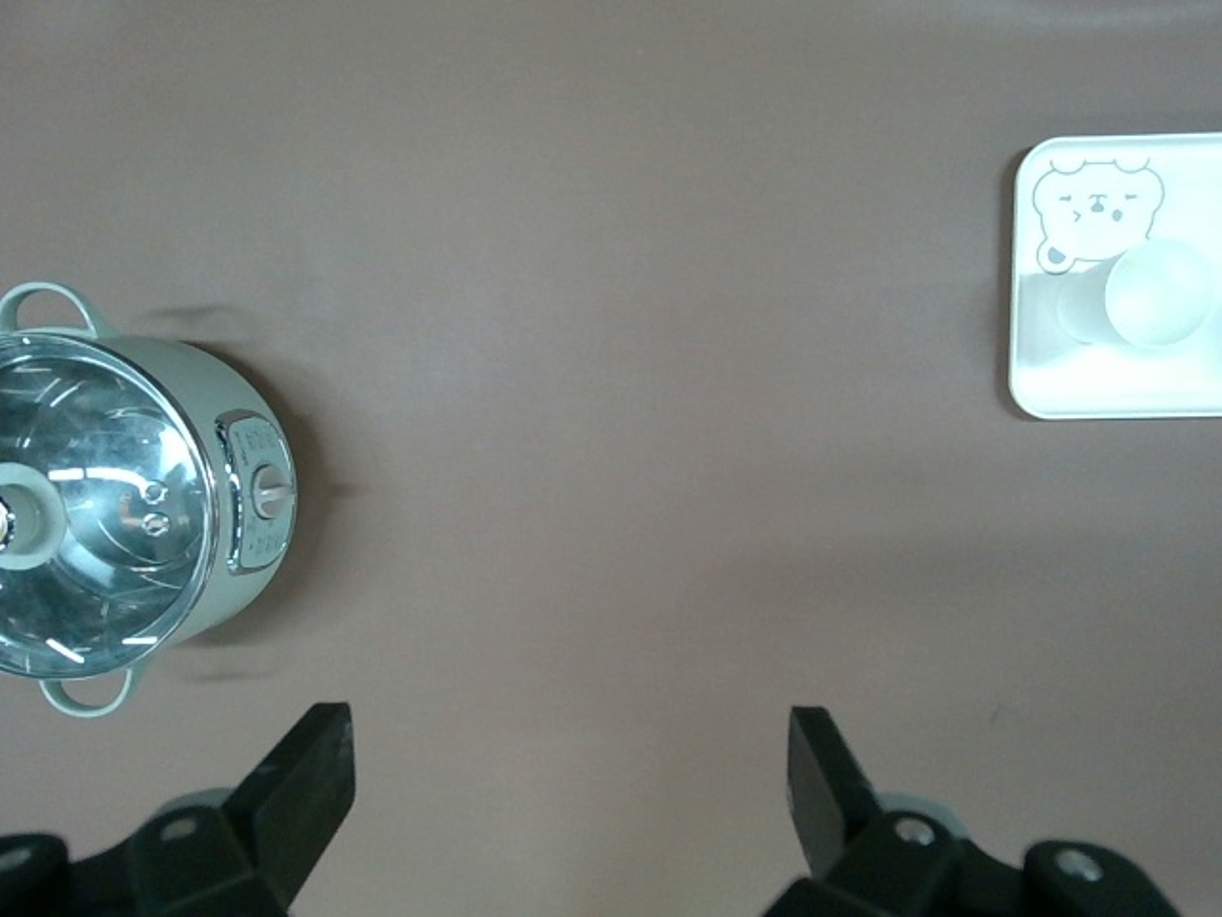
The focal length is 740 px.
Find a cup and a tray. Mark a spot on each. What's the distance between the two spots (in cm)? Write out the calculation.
Cup: pixel (1158, 297), depth ≈ 51.4 cm
Tray: pixel (1108, 394), depth ≈ 59.4 cm
Gap in the image plane ≈ 6.3 cm
Depth gap = 59.4 - 51.4 = 8.0 cm
Distance = sqrt(gap in the image plane^2 + depth gap^2) = sqrt(6.3^2 + 8.0^2) = 10.2 cm
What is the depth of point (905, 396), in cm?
61.0
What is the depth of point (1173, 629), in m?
0.619
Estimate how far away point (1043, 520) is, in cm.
61.5
